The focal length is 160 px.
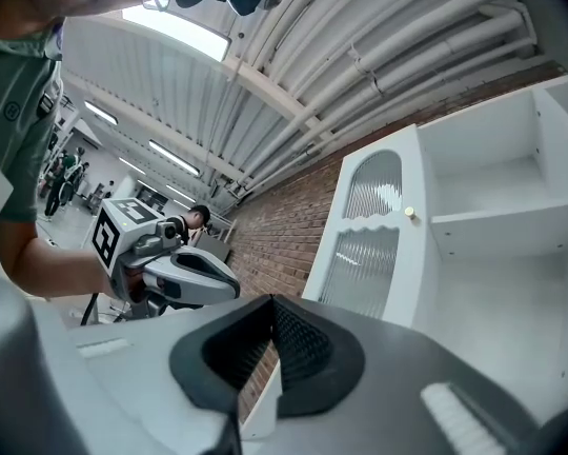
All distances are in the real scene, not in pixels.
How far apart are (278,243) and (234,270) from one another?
95.0 centimetres

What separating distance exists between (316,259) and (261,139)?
2098 mm

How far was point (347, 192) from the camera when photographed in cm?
51.0

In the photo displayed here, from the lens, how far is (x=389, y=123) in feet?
2.975

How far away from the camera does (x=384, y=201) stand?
14.69 inches

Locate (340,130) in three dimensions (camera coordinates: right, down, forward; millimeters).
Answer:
(479, -808, 1171)

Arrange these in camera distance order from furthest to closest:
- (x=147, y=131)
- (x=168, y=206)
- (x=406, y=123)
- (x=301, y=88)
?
(x=168, y=206) > (x=147, y=131) > (x=301, y=88) > (x=406, y=123)

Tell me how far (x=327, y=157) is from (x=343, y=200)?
111.8cm

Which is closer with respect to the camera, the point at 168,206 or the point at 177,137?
the point at 177,137

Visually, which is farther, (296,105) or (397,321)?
(296,105)

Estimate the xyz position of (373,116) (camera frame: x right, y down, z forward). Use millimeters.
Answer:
(640, -767, 897)

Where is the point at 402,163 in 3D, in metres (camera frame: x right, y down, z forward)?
(0.322, -0.168, 0.360)

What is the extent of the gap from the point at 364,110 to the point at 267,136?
1394mm

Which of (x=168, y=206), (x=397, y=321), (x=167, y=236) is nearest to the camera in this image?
(x=167, y=236)

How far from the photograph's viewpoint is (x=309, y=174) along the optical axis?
157.7 centimetres

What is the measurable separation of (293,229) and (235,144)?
190.0cm

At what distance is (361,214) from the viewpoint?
1.390 feet

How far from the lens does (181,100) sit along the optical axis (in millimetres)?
1657

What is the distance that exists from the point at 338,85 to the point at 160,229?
3.929 ft

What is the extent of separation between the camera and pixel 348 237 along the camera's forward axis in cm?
42.7

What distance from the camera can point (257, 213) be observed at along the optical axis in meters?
2.372

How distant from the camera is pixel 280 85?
4.045 ft

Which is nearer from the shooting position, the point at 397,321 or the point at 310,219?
the point at 397,321
